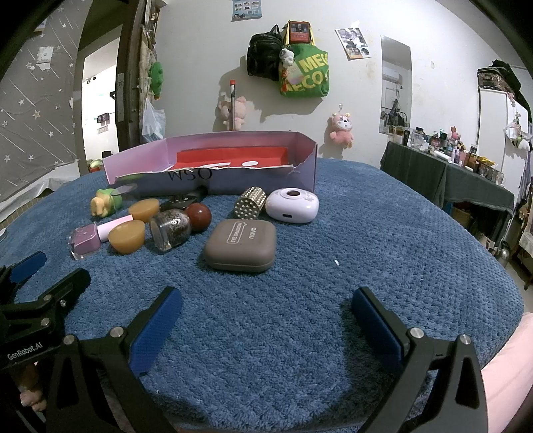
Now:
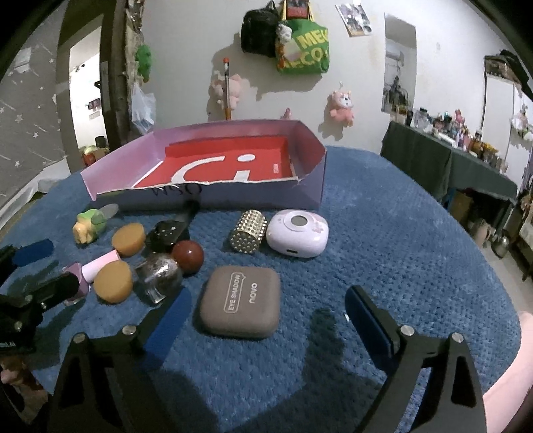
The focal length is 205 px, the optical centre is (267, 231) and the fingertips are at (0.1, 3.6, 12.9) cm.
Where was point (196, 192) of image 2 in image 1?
[207, 176]
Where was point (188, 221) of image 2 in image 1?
[198, 199]
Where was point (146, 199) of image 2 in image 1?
[161, 185]
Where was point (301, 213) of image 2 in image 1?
[295, 189]
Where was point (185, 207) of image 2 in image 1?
[196, 190]
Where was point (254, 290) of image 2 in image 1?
[253, 231]
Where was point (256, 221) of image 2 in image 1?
[257, 194]
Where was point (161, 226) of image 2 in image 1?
[175, 197]
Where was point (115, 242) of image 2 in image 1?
[131, 210]
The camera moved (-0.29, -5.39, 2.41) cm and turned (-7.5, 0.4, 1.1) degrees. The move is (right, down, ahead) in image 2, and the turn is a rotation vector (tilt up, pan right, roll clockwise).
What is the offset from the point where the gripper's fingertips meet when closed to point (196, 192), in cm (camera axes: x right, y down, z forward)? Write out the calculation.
In image 1: (207, 176)
Lens distortion: small
Corrected for the turn = (207, 176) rotated by (7.5, -0.4, -1.1) degrees = (201, 147)
Parallax in y = 147 - 192 = -45 px
Pixels from centre = 147 - 231 = -84 px
Depth = (focal length · move down - pixels from centre · move ahead) / parallax = (205 · (-5.39) - (-84) · 2.41) / (-45) = (-1104.95 - (-202.44)) / (-45) = -902.51 / (-45) = 20.1 cm
Right of the camera ≈ -7.3 cm
Down from the camera ≈ -4.0 cm
From the fingertips = (right, down, depth) - fingertips = (-7.3, -4.0, 20.1) - (0.1, 3.6, 12.9) = (-7.4, -7.6, 7.2) cm
Between the fingers? no
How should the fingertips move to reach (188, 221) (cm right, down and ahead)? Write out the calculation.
In image 1: (198, 199)
Lens distortion: small
Corrected for the turn = (198, 199) rotated by (7.5, -0.4, -1.1) degrees = (193, 172)
Parallax in y = 172 - 221 = -49 px
Pixels from centre = 172 - 231 = -59 px
Depth = (focal length · move down - pixels from centre · move ahead) / parallax = (205 · (-5.39) - (-59) · 2.41) / (-49) = (-1104.95 - (-142.19)) / (-49) = -962.76 / (-49) = 19.6 cm
Right of the camera ≈ -7.9 cm
Down from the camera ≈ -0.9 cm
From the fingertips = (right, down, depth) - fingertips = (-7.9, -0.9, 19.6) - (0.1, 3.6, 12.9) = (-8.0, -4.5, 6.7) cm
Between the fingers? no
